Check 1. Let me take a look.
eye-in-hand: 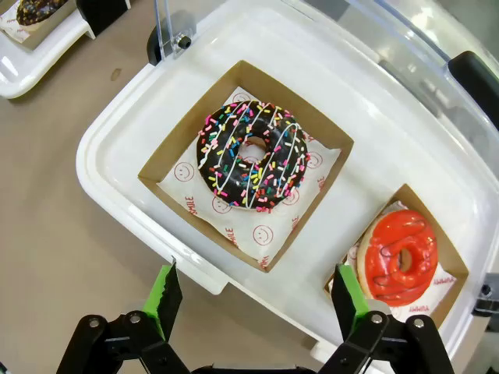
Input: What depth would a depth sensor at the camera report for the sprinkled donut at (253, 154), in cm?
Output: 24.1 cm
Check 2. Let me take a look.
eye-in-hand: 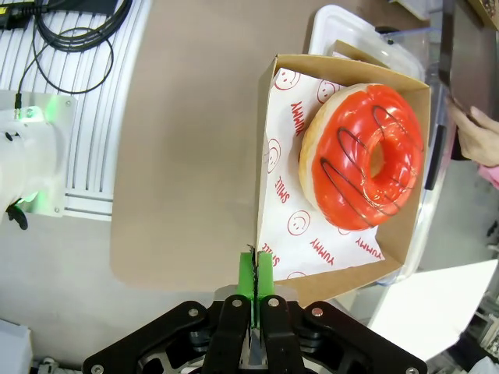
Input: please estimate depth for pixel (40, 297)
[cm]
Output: 121.3 cm
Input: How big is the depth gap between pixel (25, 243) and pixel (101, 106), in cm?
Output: 65.5 cm
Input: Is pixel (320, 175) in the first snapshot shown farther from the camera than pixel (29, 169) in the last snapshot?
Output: no
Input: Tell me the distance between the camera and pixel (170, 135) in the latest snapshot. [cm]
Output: 39.6 cm
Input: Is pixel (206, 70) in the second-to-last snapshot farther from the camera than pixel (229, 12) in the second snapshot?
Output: no
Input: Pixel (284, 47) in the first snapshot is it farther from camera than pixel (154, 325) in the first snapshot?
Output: yes
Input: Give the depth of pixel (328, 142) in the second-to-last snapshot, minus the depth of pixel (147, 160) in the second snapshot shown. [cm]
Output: -14.8 cm
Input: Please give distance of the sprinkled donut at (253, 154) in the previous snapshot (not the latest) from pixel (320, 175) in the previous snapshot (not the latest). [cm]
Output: 6.2 cm
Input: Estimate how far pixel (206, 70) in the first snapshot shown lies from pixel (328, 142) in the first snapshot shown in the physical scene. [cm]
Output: 13.7 cm
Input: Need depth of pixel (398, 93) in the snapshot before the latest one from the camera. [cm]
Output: 29.3 cm
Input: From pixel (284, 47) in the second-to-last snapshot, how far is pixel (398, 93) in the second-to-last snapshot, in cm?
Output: 14.6 cm
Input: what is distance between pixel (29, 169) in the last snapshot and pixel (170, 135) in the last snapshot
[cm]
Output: 22.7 cm
